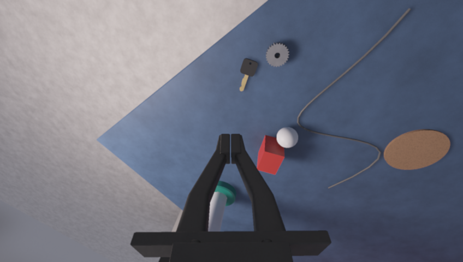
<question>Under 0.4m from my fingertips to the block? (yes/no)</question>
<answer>yes</answer>
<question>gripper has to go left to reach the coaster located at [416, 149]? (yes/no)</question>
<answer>no</answer>
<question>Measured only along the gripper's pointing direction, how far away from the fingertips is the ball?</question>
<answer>0.14m in the pointing direction.</answer>
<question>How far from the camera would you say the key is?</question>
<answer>Depth: 0.32m.</answer>
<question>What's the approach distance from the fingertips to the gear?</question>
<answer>Close to 0.18m.</answer>
